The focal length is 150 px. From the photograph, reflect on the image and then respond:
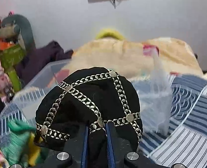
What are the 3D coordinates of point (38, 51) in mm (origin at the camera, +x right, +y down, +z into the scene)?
(-383, -200, 839)

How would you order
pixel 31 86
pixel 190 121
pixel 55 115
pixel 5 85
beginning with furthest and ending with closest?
pixel 5 85 → pixel 31 86 → pixel 190 121 → pixel 55 115

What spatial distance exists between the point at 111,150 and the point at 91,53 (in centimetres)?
75.5

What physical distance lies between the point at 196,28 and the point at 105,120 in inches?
65.20

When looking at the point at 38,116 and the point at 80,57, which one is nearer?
the point at 38,116

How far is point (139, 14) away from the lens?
1.376 m

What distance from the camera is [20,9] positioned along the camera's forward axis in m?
1.505

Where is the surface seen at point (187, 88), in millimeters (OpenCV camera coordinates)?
(160, 7, 258)

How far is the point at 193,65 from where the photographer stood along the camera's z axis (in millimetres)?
655

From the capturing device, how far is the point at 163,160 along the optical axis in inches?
6.70

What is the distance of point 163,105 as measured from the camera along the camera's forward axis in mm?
180

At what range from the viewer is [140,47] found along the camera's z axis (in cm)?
75.1

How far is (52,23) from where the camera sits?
1563 millimetres

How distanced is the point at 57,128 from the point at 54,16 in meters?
1.672

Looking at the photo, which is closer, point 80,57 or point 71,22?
point 80,57

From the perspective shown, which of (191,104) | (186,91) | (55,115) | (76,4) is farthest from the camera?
(76,4)

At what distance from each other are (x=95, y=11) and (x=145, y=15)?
510mm

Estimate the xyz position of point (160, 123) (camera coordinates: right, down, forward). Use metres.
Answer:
(0.081, 0.055, 0.200)

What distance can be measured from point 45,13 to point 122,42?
1.163m

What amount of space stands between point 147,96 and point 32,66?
0.722m

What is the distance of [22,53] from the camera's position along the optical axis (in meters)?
1.550

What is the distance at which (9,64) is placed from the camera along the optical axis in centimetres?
136.9

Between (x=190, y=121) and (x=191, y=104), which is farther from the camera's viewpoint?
(x=191, y=104)
